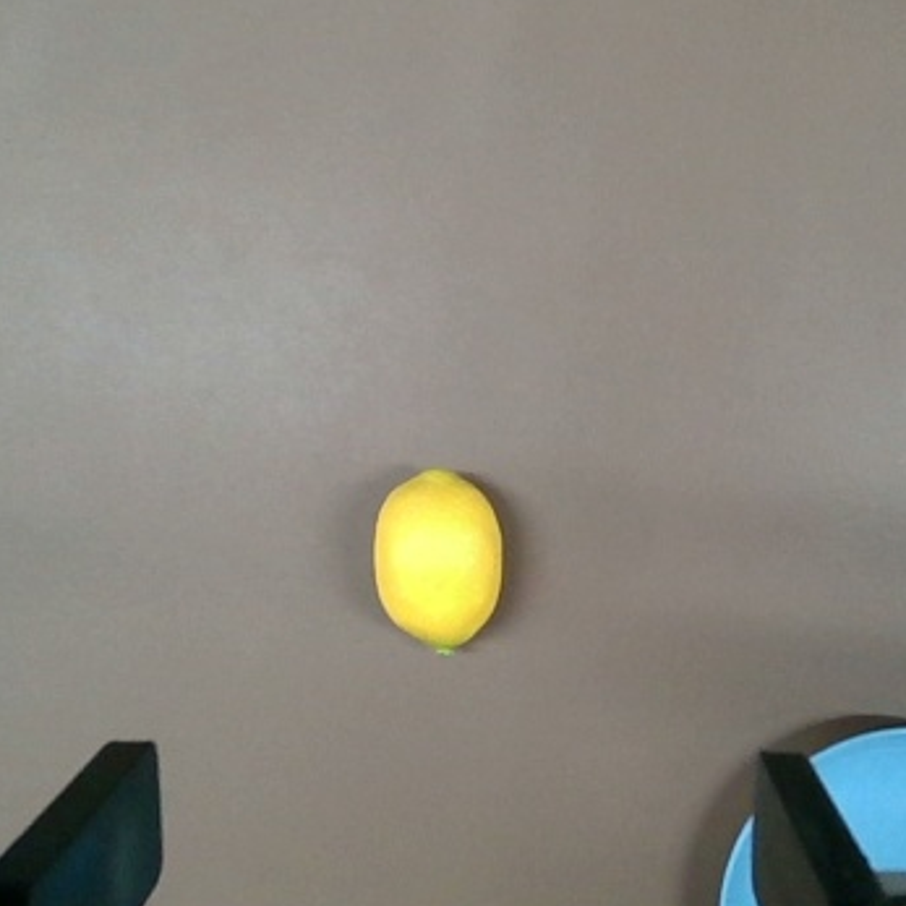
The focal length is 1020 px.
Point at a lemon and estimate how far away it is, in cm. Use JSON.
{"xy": [437, 526], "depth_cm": 48.4}
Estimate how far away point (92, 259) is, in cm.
54.3
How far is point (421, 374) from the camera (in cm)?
54.0
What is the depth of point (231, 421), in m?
0.54
